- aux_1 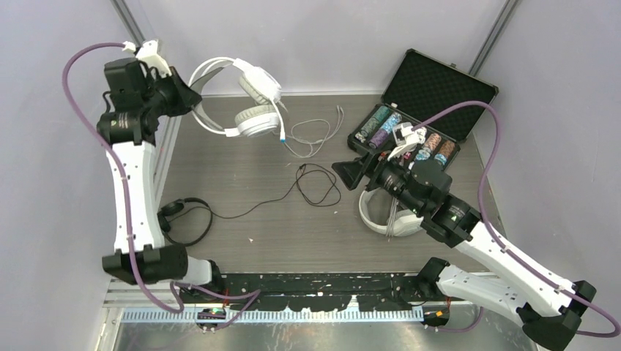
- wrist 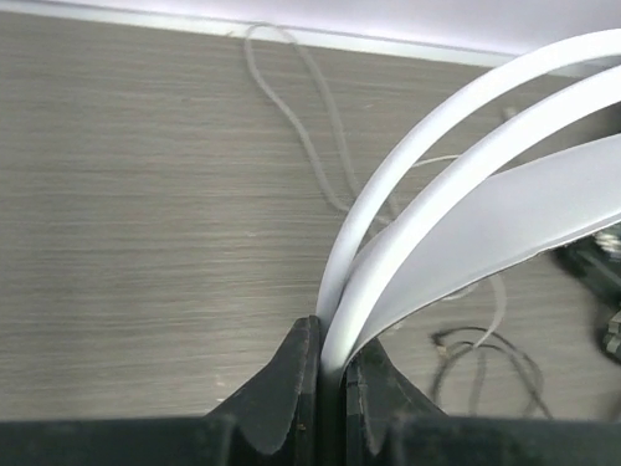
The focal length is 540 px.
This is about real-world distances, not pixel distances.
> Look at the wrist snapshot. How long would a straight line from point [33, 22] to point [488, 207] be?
Approximately 57.3 centimetres
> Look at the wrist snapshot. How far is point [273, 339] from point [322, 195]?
Approximately 16.2 centimetres
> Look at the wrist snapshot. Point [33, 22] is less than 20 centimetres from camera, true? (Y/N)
N
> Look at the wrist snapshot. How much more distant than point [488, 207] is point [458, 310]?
Approximately 46.5 centimetres
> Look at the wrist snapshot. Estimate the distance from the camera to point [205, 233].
Approximately 53.3 centimetres
